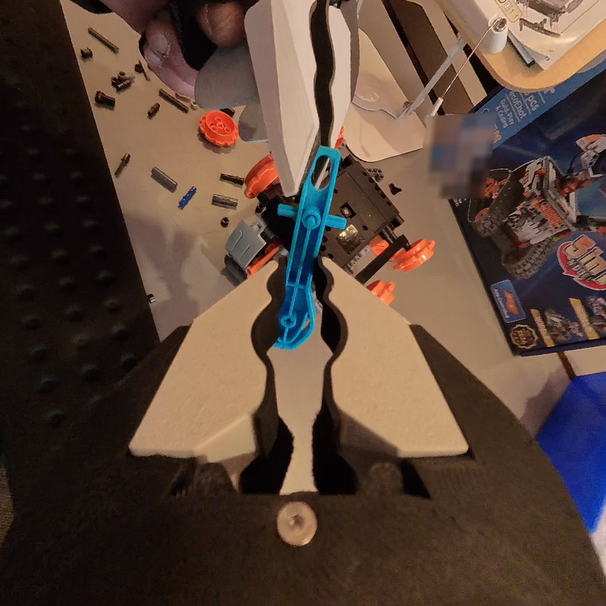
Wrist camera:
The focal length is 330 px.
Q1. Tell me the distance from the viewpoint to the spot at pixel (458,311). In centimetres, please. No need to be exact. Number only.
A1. 42

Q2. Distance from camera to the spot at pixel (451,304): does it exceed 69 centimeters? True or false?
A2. false

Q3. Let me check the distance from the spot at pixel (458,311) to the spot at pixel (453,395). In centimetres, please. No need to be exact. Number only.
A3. 38

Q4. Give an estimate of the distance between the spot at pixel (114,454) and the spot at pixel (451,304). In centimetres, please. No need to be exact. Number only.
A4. 42

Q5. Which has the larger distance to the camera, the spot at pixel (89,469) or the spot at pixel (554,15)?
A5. spot at pixel (554,15)

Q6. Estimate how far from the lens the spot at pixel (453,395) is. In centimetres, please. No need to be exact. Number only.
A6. 8

